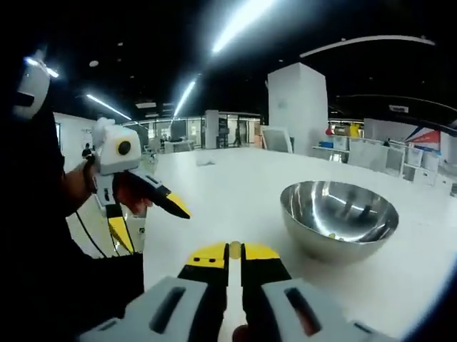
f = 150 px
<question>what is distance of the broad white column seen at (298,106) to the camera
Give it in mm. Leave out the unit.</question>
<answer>2692</answer>
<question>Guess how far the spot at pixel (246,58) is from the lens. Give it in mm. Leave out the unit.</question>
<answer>2694</answer>
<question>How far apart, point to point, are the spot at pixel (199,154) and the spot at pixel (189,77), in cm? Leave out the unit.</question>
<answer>350.6</answer>
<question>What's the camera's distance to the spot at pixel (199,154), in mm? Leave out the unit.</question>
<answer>1374</answer>
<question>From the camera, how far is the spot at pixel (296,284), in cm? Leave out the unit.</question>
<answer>5.0</answer>
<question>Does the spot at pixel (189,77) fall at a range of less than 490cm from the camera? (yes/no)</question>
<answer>yes</answer>
